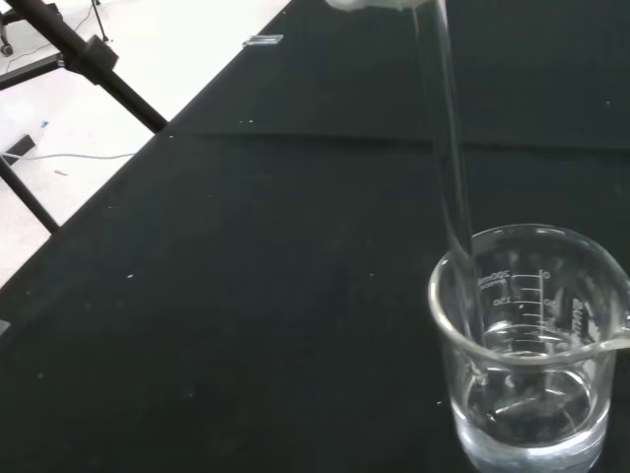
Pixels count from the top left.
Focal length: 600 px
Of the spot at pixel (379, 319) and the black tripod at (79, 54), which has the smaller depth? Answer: the spot at pixel (379, 319)
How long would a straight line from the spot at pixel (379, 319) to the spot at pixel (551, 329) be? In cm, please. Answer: 10.6 centimeters
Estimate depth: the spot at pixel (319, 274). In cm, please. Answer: 38.7 centimeters
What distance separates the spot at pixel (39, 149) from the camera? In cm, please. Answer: 220.1 centimeters
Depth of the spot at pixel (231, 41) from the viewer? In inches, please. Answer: 100.5 inches
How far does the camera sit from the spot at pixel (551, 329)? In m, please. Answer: 0.266 meters
